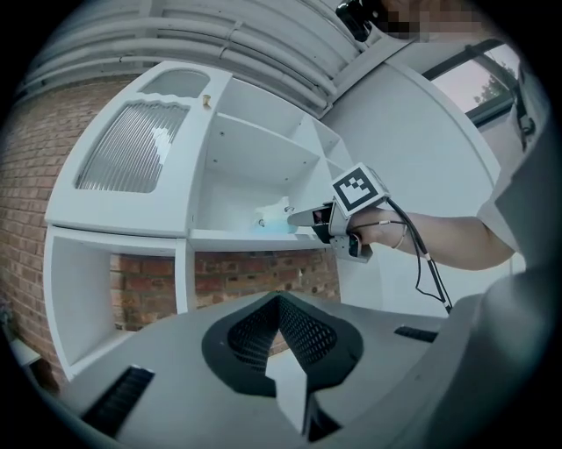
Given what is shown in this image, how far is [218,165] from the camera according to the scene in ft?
1.452

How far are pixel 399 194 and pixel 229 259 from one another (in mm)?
1039

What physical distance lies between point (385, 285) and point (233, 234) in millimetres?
1010

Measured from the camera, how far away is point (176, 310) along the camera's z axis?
32.9 cm

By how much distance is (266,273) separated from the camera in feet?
1.810

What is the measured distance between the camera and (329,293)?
0.733m

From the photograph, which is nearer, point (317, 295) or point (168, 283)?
point (168, 283)

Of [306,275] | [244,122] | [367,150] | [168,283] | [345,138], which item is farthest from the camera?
[345,138]

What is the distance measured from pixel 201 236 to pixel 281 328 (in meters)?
0.172

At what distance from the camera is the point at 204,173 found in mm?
438

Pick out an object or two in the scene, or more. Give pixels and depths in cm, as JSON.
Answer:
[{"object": "tissues", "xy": [271, 216], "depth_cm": 31.0}]

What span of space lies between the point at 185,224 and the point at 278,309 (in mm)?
167

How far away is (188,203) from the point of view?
0.175 metres

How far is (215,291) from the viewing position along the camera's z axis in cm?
42.2

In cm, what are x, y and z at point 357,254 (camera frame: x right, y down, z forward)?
(13.1, 5.0, 20.6)

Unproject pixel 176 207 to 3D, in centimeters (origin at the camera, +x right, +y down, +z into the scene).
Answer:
(-15.3, -2.6, 16.3)

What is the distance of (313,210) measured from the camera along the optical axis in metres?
0.242
